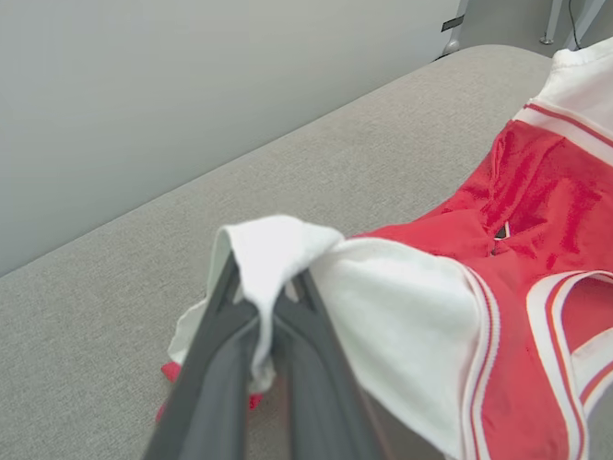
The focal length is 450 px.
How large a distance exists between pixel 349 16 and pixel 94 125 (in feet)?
1.523

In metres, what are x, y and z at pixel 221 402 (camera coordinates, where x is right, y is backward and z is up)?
(-0.012, -0.065, -0.025)

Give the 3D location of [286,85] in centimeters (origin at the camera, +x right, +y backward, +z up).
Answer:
(-3.5, -77.8, 25.3)

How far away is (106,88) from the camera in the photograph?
22.60 inches

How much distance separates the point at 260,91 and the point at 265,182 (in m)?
0.293

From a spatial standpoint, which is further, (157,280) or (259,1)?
(259,1)

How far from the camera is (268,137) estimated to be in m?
0.830

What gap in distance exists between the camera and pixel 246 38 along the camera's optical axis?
0.666 metres

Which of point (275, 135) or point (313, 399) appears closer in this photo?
point (313, 399)

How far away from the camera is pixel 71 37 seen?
50.5cm

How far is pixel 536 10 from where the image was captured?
161.7 centimetres

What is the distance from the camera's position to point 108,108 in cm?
59.5

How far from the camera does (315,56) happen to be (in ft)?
2.560

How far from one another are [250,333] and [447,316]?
87 millimetres

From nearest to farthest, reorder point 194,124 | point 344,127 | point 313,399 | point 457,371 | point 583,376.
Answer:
point 313,399 < point 457,371 < point 583,376 < point 344,127 < point 194,124

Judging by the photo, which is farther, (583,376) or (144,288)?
(144,288)

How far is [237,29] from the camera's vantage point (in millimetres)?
646

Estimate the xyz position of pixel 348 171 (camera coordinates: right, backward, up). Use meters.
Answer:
(0.048, -0.527, 0.068)

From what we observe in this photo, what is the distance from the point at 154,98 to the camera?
0.629 metres

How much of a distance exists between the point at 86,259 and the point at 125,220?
0.220 ft

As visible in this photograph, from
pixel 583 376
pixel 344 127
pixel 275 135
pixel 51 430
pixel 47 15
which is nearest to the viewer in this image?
pixel 583 376

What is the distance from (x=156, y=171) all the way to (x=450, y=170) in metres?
0.450

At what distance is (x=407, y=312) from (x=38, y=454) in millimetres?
315
